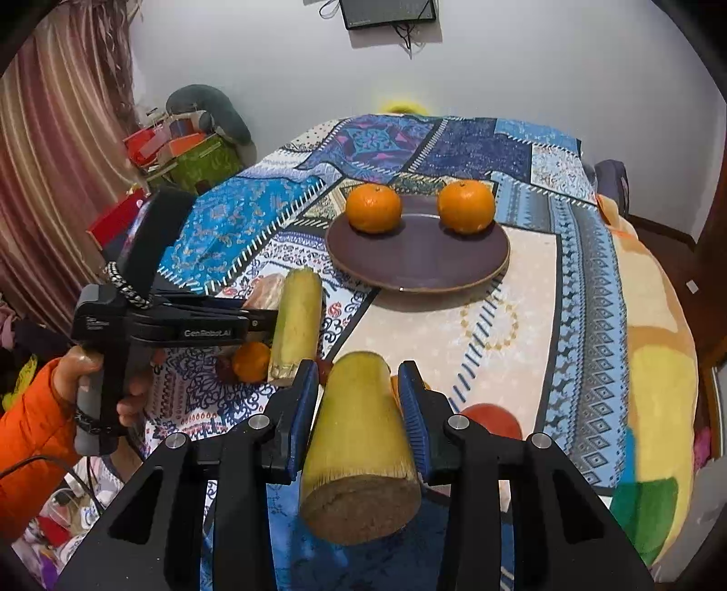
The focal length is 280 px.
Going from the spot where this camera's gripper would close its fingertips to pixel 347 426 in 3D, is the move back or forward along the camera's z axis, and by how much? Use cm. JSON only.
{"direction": "back", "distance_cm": 4.0}

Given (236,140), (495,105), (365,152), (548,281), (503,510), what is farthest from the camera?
(236,140)

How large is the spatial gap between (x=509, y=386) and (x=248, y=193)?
0.429 meters

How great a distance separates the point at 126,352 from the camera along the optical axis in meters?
0.129

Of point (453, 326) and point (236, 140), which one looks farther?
point (236, 140)

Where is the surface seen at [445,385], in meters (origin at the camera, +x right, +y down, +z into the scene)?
(0.065, 0.061, 0.189)

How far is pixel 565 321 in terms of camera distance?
0.652 feet

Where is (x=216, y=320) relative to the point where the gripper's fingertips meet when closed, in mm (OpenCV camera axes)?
(-89, -25, 34)

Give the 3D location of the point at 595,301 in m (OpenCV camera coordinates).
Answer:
(0.235, 0.000, 0.201)

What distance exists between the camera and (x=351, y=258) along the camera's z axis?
10.86 inches

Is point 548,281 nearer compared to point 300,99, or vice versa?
point 548,281

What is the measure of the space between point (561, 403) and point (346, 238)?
0.261m

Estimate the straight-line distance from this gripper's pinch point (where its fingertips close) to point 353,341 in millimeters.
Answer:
99

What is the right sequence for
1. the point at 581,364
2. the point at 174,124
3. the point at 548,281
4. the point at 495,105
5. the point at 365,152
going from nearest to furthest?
the point at 581,364 → the point at 548,281 → the point at 365,152 → the point at 495,105 → the point at 174,124

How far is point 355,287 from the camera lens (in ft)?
0.887

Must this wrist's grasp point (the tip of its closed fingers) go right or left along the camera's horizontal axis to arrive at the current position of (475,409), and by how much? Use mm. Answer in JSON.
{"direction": "right", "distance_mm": 70}

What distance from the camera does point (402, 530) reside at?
0.124 meters

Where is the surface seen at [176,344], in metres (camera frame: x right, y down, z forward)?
(-0.107, 0.026, 0.143)

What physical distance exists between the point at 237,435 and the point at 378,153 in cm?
51.8

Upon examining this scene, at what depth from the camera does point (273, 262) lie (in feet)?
1.034

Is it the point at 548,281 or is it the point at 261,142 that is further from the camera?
the point at 261,142

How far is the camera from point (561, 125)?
33.74 inches

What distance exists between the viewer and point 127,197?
0.739 metres

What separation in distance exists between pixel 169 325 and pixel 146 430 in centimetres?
11.8

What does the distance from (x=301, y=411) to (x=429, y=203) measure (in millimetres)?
316

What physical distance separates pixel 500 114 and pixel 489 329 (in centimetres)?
129.3

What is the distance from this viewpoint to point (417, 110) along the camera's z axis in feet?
3.566
